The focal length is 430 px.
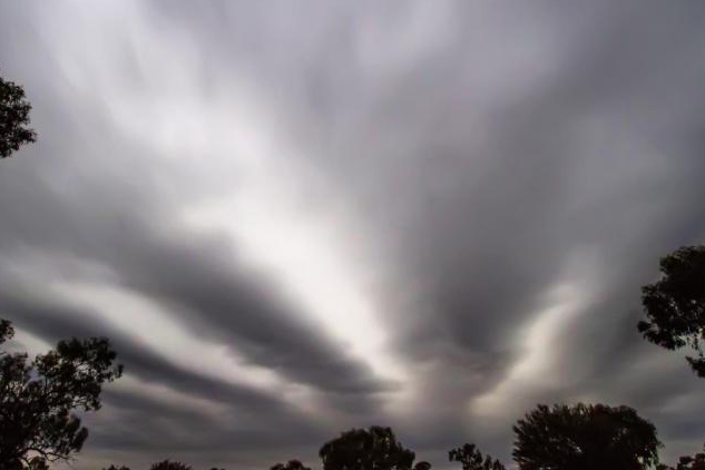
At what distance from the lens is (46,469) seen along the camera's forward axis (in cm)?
3699

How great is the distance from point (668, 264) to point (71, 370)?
166ft

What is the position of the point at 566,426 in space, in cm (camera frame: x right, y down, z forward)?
(1704, 1539, 3517)

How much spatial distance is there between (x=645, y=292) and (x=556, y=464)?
51.4ft

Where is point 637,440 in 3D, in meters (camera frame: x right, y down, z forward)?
(25.53, 18.56, 39.82)

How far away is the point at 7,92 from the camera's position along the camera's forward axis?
58.7 ft

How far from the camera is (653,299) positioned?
28399 millimetres

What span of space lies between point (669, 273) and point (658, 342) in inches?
180

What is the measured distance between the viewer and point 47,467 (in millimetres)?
36945

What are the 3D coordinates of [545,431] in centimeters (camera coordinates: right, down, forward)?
(1575, 1625, 3598)

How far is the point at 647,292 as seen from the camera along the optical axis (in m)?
28.6

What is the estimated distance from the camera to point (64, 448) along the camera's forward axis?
3799 centimetres

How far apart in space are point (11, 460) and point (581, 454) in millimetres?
46217

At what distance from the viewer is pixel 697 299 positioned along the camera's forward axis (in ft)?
87.2

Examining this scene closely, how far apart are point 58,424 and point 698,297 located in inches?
2050

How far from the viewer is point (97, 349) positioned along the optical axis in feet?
138

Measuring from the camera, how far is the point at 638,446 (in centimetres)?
3749
